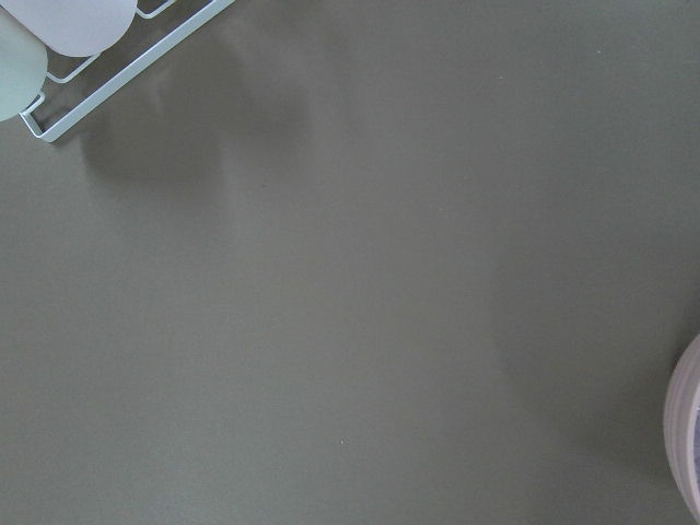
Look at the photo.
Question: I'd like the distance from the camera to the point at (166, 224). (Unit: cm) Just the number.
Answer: 40.9

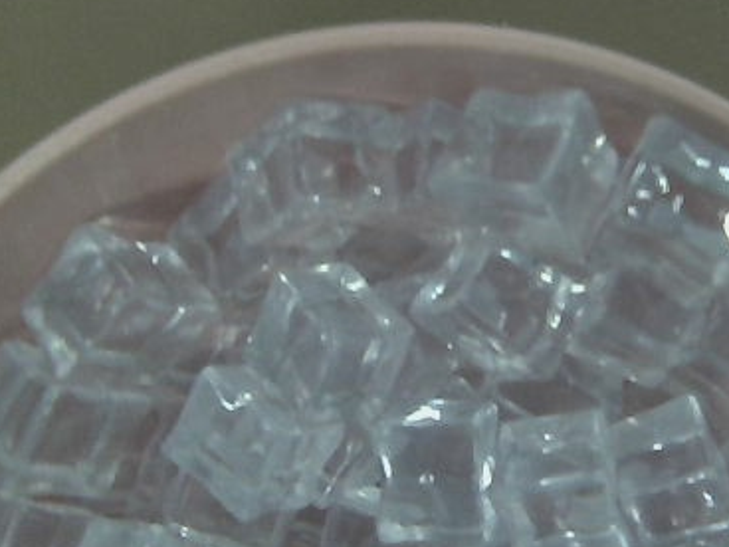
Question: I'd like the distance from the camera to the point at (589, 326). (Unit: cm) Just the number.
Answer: 17.1

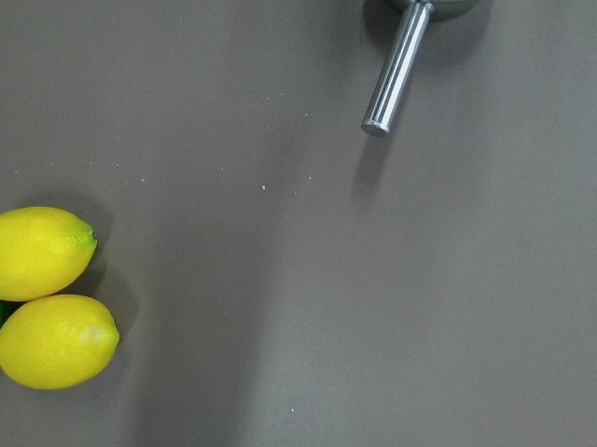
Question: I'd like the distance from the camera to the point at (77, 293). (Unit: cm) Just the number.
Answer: 34.9

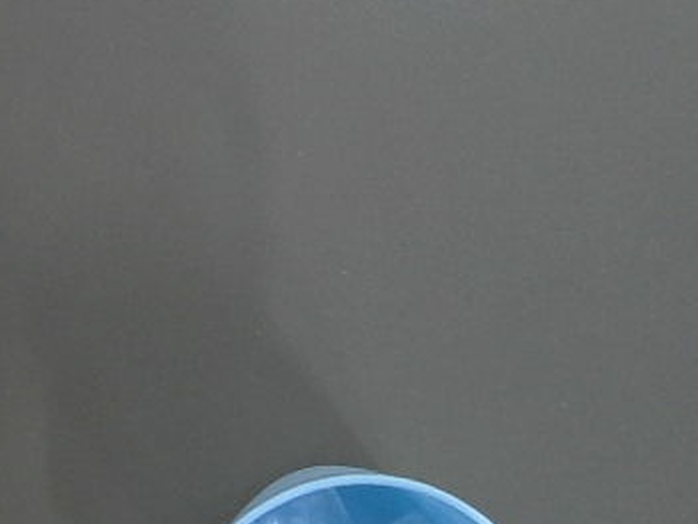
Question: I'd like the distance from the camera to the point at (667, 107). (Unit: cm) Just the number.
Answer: 28.2

